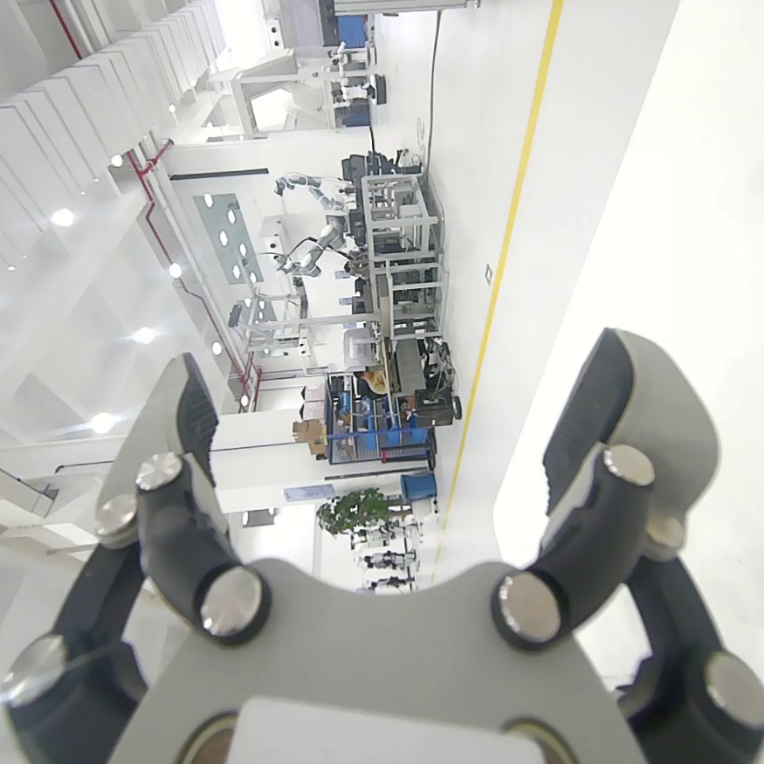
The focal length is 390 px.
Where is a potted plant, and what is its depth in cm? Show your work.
Pixel: (364, 506)
Edges: (319, 522), (388, 499)
Span in the image = √((388 - 319)² + (522 - 499)²) = 73 px
Physical span ≈ 110.9 cm
Distance = focal length · physical span / span in the image = 390 · 110.9 / 73 = 592.5 cm
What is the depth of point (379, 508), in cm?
578.7
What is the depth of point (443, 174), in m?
3.763
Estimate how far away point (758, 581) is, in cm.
24.4
